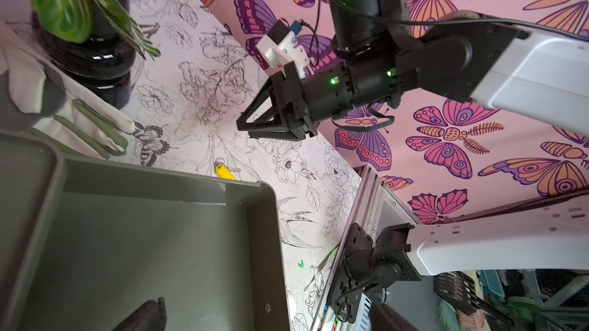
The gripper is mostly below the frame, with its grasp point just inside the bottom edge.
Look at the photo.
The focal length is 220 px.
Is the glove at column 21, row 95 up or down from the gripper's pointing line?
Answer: Shift up.
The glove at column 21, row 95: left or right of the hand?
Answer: Left, judging by the image.
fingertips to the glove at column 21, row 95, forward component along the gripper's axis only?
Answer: I'd say 235 mm.
